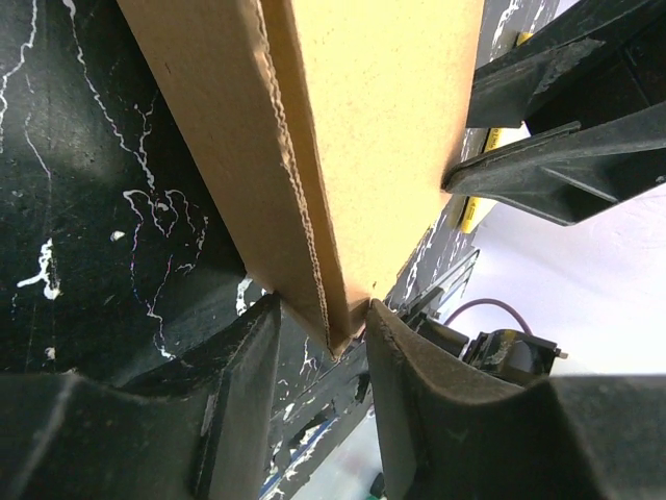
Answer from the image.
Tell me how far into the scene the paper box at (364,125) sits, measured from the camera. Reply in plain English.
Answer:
Roughly 10.2 cm.
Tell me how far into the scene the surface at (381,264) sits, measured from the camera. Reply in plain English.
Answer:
Roughly 14.2 cm.
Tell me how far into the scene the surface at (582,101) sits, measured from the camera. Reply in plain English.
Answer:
Roughly 19.2 cm.
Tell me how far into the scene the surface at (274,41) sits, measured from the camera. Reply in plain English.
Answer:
Roughly 7.3 cm.
